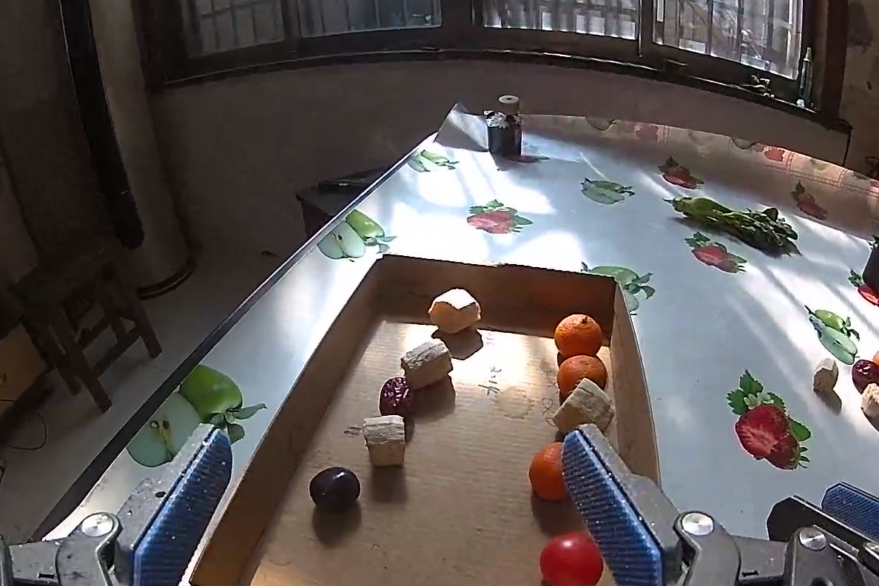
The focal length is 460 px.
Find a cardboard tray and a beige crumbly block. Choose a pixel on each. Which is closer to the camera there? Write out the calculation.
Cardboard tray: at (422, 582), depth ≈ 19.5 cm
Beige crumbly block: at (430, 362), depth ≈ 29.1 cm
Comparison: 19.5 < 29.1
Closer to the camera: cardboard tray
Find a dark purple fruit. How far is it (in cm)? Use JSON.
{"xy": [335, 489], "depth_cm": 22.5}
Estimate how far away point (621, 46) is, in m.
1.15
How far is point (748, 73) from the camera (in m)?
0.99
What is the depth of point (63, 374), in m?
1.31
